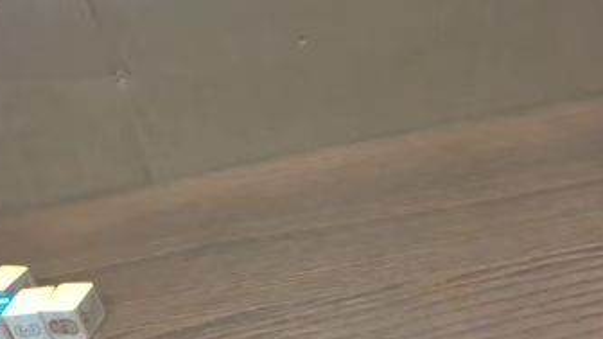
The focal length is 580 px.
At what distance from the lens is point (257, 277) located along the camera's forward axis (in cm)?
44.5

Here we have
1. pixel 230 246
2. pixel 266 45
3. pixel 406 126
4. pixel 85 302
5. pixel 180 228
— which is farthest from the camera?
pixel 406 126

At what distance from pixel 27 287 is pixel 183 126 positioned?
234 millimetres

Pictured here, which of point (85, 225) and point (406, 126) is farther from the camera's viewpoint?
point (406, 126)

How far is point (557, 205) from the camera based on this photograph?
1.477 ft

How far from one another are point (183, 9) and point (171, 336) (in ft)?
1.047

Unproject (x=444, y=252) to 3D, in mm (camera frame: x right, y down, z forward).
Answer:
(104, 60, 427)

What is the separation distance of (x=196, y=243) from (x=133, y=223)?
0.308 ft

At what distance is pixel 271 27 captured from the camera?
0.577 meters

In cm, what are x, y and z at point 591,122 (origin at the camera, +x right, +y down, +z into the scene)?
(27.6, -4.5, 56.3)

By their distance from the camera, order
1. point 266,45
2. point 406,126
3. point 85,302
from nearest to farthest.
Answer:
point 85,302 < point 266,45 < point 406,126

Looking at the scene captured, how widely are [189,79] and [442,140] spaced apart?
265mm

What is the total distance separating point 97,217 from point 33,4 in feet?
0.724

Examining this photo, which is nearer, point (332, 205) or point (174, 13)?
point (332, 205)

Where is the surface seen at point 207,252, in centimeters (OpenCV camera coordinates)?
(-8.0, 7.0, 49.3)

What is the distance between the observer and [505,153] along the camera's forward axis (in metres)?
0.542

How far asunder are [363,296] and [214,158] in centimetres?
29.4

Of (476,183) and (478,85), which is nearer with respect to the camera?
(476,183)

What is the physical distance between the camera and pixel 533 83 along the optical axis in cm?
61.2

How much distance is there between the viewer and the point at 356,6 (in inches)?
22.43

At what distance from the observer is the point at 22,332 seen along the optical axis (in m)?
0.413

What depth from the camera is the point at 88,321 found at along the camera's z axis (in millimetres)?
416

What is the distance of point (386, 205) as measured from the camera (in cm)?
50.1
